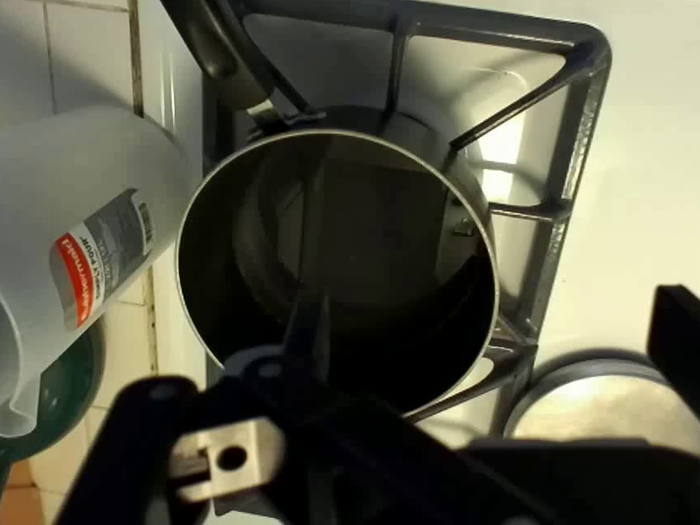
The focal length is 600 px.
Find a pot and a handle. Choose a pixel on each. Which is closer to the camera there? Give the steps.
Pot: at (338, 212), depth ≈ 44.1 cm
Handle: at (229, 56), depth ≈ 27.7 cm
Comparison: 27.7 < 44.1
Closer: handle
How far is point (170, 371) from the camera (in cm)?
51.2
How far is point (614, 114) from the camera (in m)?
0.392
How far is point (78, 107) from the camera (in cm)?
42.8
